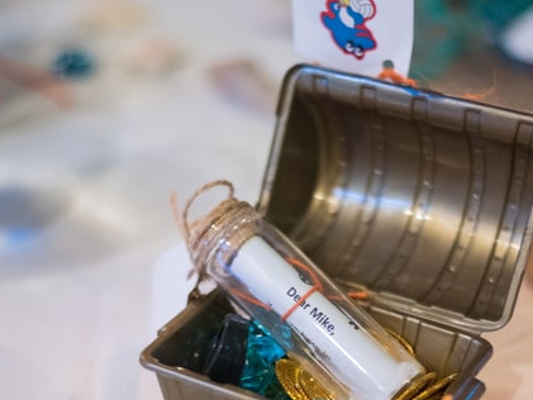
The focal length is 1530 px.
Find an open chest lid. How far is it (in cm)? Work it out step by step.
Position in the image: (408, 193)
Edges: (276, 127), (527, 251)
Span in pixels = √((527 - 276)² + (251 - 127)²) = 280 px
Actual span ≈ 9.0 cm
Depth = focal length · actual span / span in pixels = 1530 · 9.0 / 280 = 49.2 cm
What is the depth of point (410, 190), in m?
0.506
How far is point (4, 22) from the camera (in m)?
0.687
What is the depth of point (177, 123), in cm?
61.6
